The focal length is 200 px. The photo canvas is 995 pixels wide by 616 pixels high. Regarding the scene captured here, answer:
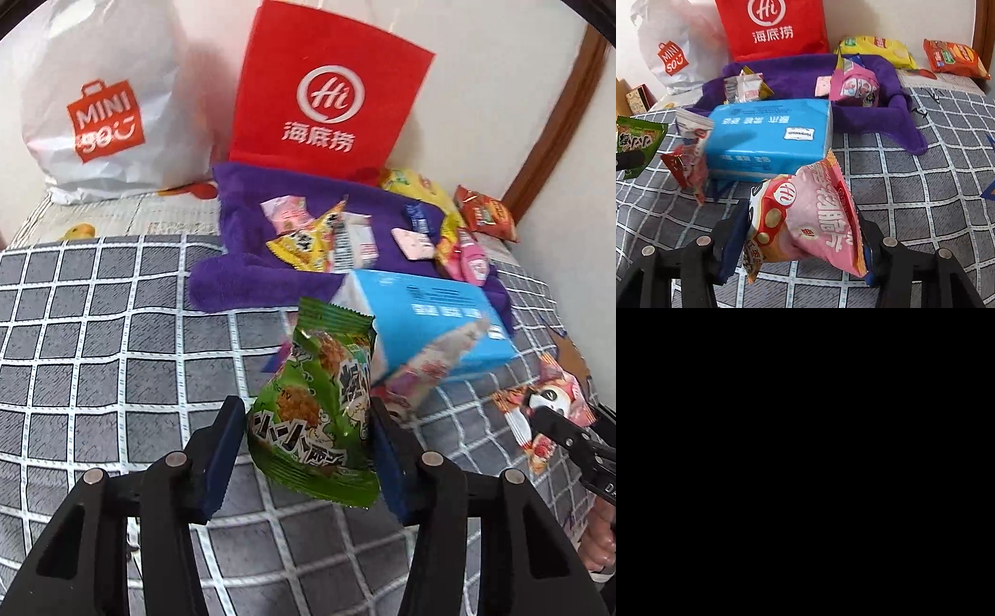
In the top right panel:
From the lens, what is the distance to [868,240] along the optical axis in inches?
3.07

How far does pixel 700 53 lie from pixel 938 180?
1.738 feet

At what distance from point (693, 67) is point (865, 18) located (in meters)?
0.456

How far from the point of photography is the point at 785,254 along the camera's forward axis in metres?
0.095

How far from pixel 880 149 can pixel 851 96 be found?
7.3cm

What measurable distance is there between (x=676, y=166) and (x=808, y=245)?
18.3 cm

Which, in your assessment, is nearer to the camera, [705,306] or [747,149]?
[705,306]

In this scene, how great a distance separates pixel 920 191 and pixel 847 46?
0.343 meters

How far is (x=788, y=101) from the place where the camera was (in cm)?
21.7

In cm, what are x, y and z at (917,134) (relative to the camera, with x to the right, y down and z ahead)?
(13.7, -2.3, 21.3)

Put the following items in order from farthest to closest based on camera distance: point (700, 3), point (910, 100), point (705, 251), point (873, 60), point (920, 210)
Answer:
point (700, 3)
point (873, 60)
point (910, 100)
point (920, 210)
point (705, 251)

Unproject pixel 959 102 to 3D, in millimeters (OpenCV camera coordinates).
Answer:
(279, -93, 267)

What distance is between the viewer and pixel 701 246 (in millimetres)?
69

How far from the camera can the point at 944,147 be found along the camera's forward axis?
20.6 cm

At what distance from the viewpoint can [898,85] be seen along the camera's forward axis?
252 millimetres

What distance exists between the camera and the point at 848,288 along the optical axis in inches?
5.02

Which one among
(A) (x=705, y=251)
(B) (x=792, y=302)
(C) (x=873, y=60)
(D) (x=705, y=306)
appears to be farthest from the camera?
(C) (x=873, y=60)

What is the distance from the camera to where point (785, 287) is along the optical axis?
134 millimetres

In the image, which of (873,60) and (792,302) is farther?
(873,60)

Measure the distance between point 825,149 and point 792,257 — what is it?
9.7 centimetres

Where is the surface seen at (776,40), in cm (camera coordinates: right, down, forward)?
(-6.2, -25.3, 38.1)

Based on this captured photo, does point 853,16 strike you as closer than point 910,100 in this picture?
No

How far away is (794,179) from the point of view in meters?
0.099
